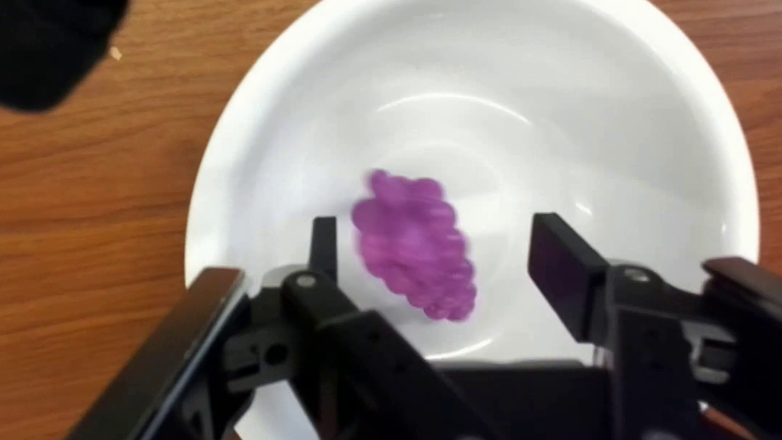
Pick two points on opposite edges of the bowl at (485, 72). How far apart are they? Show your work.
True size ~ 19.1 cm
Edges: (244, 77), (758, 243)
Size in pixels = sqrt((758 - 244)**2 + (243 - 77)**2) = 540 px
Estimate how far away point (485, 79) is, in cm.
22.1
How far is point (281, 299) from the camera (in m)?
0.120
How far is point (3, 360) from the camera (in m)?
0.222
